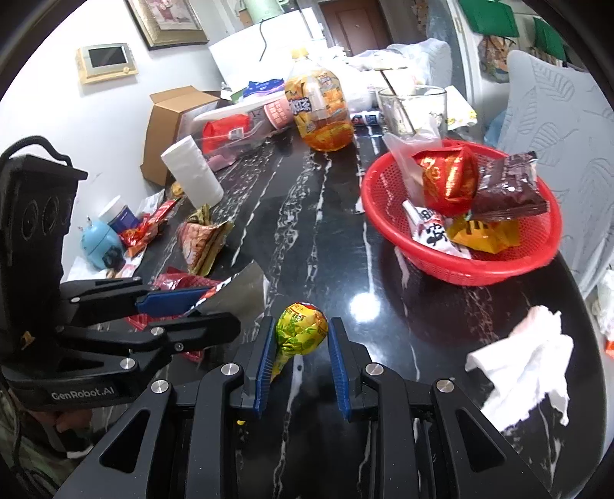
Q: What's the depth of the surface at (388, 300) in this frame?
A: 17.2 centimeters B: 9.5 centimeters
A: A
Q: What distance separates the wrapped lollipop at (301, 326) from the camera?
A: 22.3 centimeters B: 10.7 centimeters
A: B
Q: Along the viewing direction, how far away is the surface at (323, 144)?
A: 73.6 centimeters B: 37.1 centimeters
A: B
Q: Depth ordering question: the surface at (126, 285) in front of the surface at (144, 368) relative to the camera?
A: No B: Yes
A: A
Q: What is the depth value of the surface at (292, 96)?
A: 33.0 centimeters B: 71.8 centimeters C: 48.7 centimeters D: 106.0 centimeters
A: A
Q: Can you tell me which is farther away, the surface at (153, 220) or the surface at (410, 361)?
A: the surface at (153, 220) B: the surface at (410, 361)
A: A
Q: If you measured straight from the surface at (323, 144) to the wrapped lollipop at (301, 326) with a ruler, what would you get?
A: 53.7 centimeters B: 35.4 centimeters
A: B
